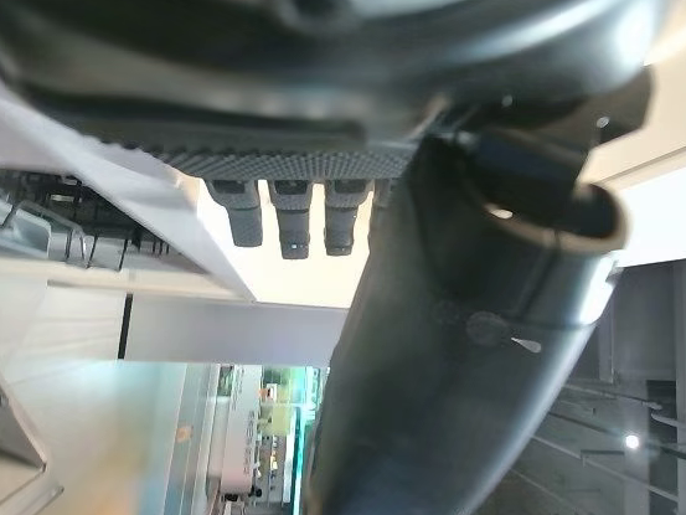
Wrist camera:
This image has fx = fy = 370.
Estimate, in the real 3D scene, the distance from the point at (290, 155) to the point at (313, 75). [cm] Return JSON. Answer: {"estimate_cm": 2.5}
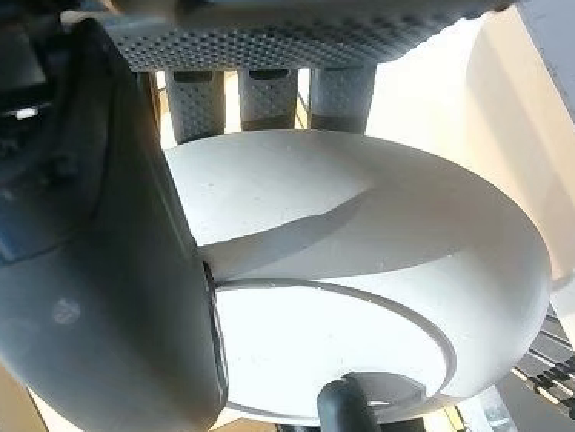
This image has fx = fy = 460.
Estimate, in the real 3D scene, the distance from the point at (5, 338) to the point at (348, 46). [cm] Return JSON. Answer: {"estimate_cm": 6.6}
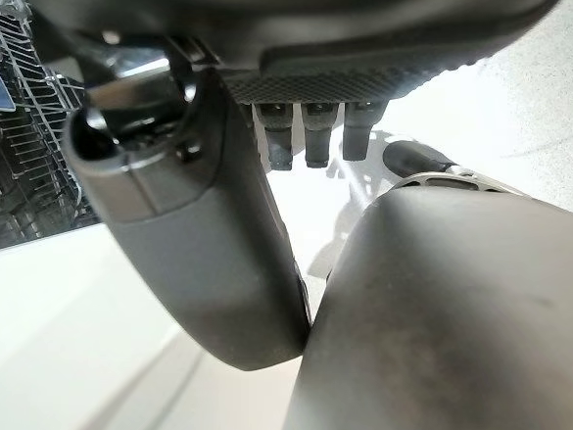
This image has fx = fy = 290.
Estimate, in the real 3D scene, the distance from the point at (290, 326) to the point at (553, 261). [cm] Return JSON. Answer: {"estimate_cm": 6.6}
